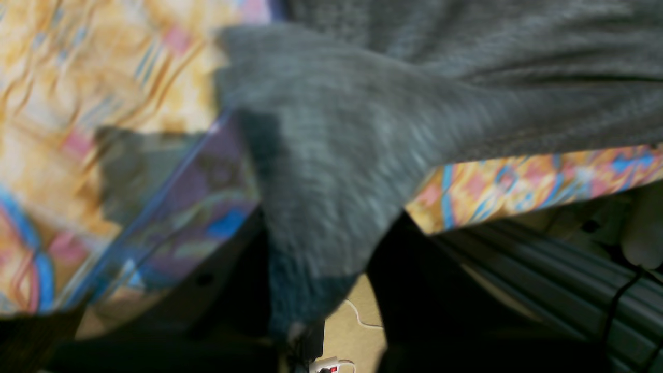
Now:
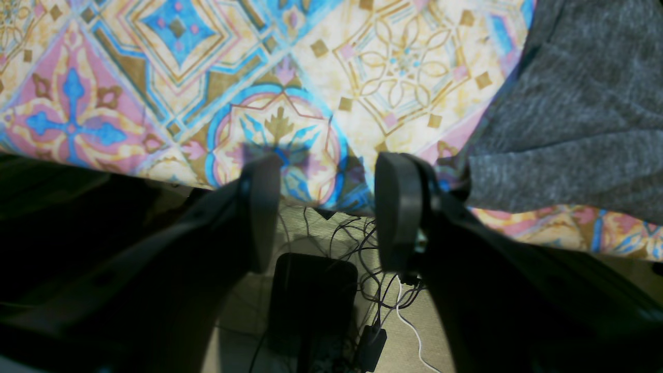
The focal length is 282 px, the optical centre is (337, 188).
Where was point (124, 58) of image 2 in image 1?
out of view
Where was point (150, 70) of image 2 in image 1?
out of view
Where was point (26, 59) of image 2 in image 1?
out of view
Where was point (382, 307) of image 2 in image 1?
hidden
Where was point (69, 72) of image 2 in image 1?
out of view
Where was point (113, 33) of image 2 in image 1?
out of view
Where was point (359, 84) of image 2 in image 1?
out of view
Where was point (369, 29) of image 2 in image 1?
out of view
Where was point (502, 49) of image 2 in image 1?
out of view
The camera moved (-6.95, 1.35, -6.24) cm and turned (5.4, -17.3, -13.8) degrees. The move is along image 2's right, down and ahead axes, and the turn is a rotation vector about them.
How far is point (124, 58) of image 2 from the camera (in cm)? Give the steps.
Same point in image 1: out of view, so can't triangulate
Estimated depth ≈ 16.0 cm
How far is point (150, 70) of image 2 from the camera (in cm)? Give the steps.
Same point in image 1: out of view, so can't triangulate
Estimated depth ≈ 16.1 cm
